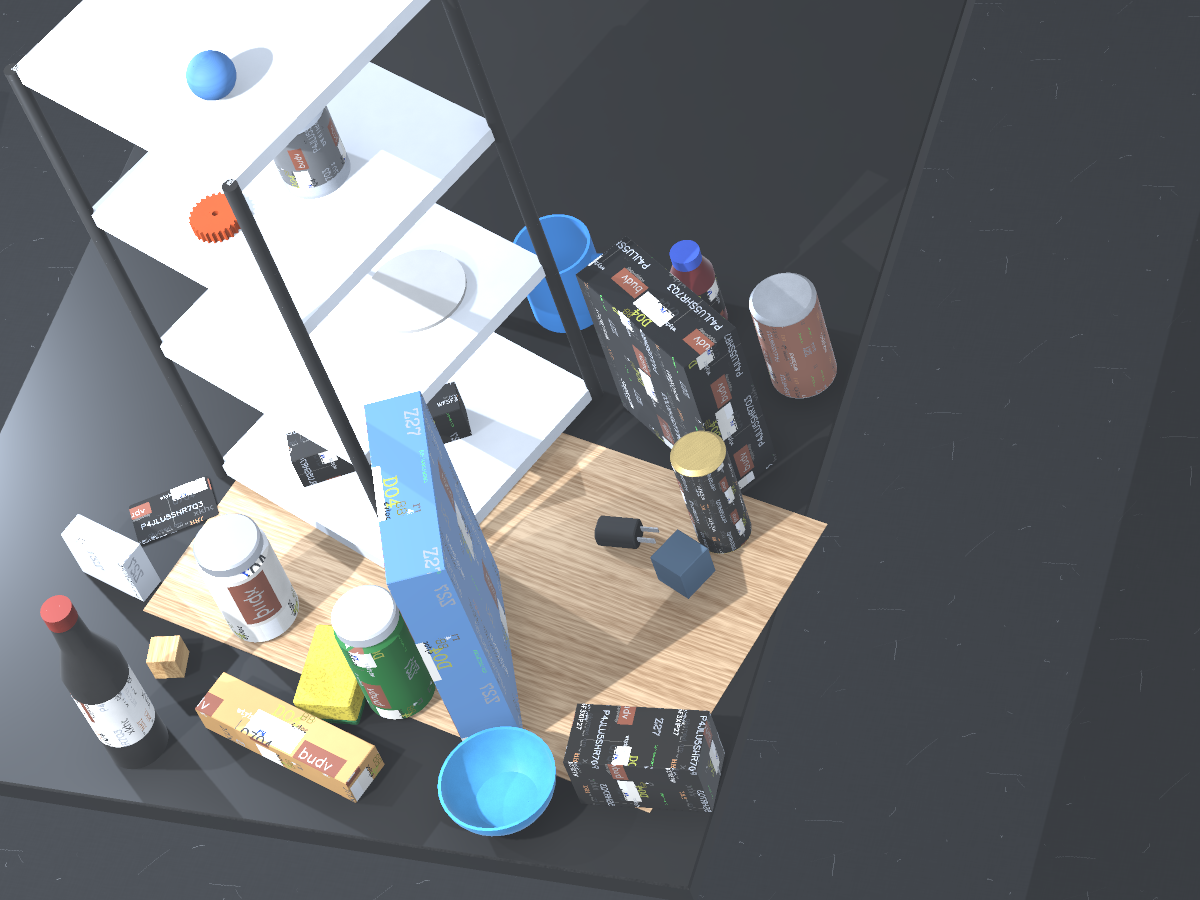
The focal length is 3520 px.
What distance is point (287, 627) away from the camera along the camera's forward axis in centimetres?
340.8

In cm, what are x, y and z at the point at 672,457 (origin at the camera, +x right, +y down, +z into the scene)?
(6.7, 0.7, 326.6)

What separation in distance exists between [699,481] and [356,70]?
0.53 metres

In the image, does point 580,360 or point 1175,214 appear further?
point 1175,214

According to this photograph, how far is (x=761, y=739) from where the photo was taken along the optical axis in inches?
168.26

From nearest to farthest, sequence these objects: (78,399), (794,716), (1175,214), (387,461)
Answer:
1. (387,461)
2. (78,399)
3. (794,716)
4. (1175,214)

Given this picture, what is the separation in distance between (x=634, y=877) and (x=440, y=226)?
0.67 metres

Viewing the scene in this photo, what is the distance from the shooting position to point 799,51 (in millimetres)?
3723

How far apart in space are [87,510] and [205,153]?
0.70m

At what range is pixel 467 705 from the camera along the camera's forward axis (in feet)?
10.54

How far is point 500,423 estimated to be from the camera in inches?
137.41

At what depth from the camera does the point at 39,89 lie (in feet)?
10.10

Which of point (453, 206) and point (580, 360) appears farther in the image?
point (453, 206)

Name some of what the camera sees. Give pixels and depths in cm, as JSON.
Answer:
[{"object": "gear", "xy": [213, 219], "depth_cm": 317.9}, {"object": "box", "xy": [440, 567], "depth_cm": 305.2}]

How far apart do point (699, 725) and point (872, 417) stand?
4.689ft

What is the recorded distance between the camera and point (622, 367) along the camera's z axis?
11.150 feet

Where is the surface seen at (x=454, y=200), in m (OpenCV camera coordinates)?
(-0.153, -0.263, 3.707)

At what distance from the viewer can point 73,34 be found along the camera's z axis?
10.156 feet
